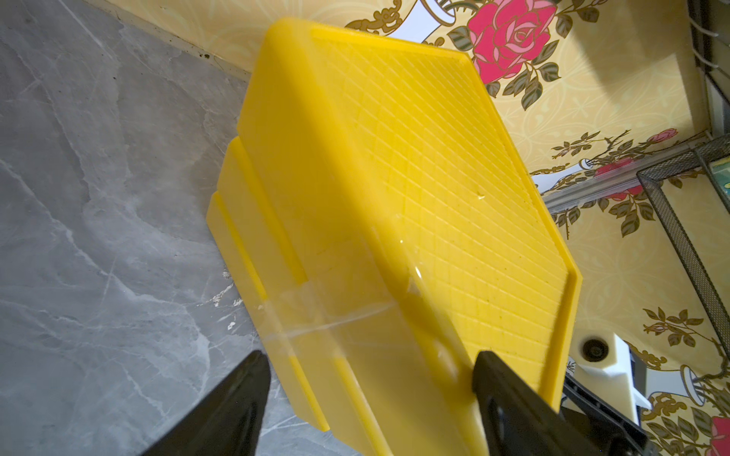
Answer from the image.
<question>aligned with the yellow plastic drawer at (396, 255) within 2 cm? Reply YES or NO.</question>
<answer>NO.</answer>
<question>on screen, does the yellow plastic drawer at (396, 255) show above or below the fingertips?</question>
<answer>Above.</answer>
